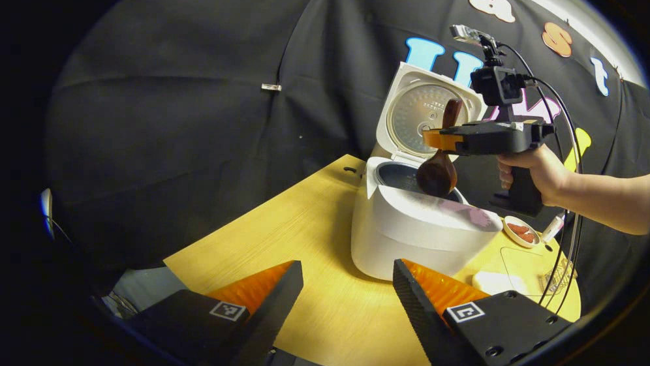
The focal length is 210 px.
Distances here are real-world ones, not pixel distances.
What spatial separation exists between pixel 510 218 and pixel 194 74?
1.343 metres

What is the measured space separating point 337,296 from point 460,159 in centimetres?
76.9

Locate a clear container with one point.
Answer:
[530,265]

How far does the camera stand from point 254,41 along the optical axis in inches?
23.08

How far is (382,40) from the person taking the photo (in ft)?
2.143

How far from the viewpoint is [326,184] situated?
2.048 feet

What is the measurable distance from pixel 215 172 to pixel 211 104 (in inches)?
12.23

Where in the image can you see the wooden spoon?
[437,174]

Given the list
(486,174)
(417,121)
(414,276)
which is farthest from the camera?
(486,174)

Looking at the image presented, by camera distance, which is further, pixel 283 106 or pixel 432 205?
pixel 283 106

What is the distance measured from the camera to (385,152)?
524 mm

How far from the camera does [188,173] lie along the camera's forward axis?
67.0 cm

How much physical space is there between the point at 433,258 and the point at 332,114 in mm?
772

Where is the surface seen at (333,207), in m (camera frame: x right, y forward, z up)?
(0.020, 0.521, -0.071)

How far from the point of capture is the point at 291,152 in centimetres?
97.7

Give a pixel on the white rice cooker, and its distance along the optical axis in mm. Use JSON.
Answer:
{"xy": [413, 233], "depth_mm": 250}

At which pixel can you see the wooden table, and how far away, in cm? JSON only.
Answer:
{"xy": [292, 236], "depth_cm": 39.8}

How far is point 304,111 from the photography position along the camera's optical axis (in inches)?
34.57

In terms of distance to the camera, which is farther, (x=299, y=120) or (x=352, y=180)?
(x=299, y=120)

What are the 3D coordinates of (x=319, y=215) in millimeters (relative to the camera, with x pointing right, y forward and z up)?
(-14, 479, -86)

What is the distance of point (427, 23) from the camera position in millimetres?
537

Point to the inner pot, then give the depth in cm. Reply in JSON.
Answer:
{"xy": [400, 174], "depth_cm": 48.9}
